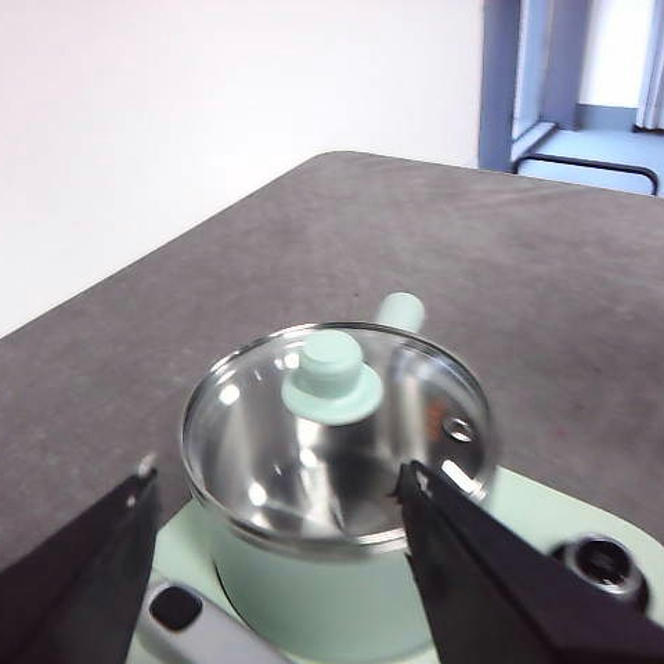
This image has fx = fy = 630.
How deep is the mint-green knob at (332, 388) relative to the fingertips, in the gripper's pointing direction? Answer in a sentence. For the fingertips to be even with the mint-green knob at (332, 388), the arm must advance 6.5 inches.
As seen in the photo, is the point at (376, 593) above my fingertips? No.
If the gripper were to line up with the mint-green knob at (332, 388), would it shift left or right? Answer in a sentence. The lateral correction needed for the mint-green knob at (332, 388) is to the right.
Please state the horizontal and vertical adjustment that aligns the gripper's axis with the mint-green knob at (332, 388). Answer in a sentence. Aligning the claw with the mint-green knob at (332, 388) in gripper coordinates takes 0.9 inches right and 2.3 inches down.
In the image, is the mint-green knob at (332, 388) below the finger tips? No.
